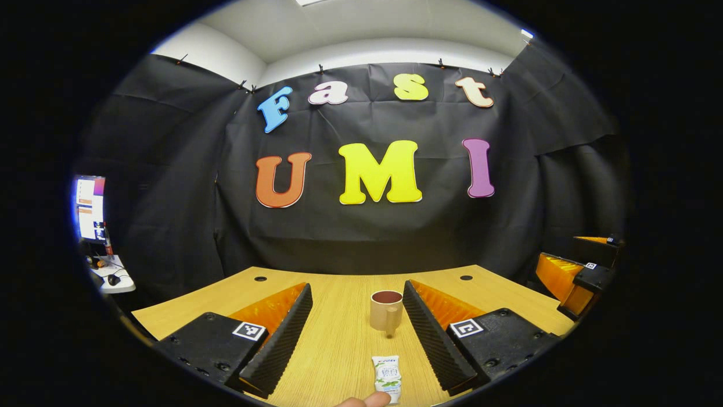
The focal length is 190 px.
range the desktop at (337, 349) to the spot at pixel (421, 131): 91.6 centimetres.
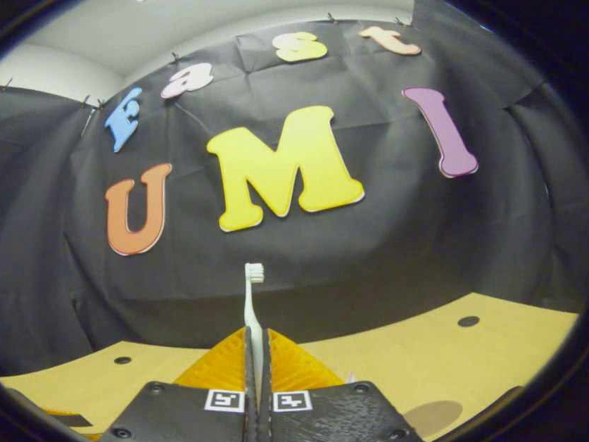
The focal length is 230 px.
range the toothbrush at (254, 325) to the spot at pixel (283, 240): 37.5 centimetres.
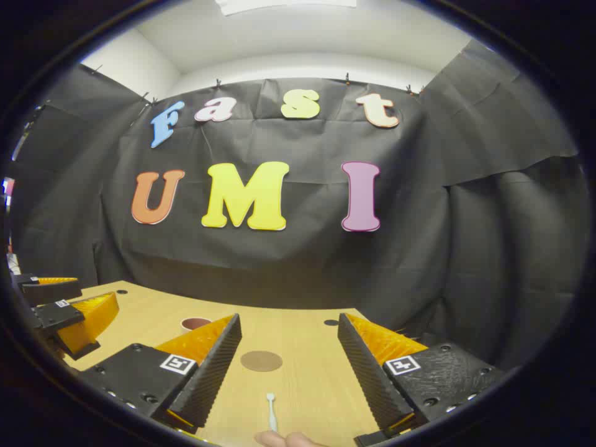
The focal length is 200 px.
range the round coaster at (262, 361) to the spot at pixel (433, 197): 92.9 centimetres.
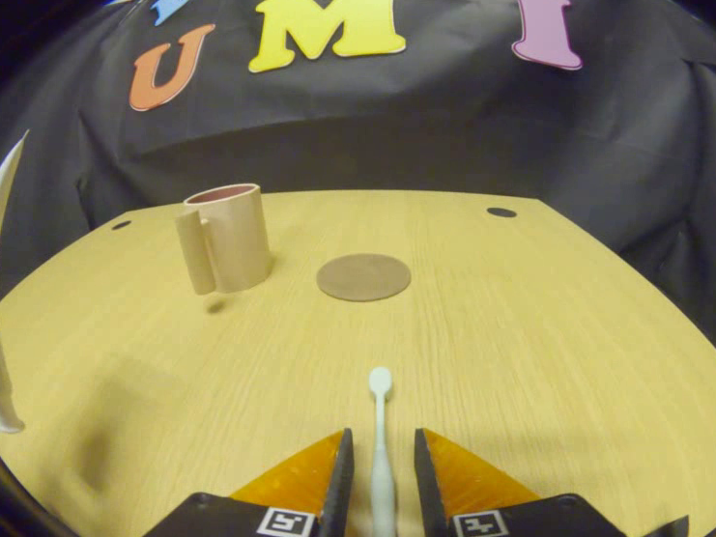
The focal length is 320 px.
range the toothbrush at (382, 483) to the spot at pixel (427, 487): 3.8 centimetres.
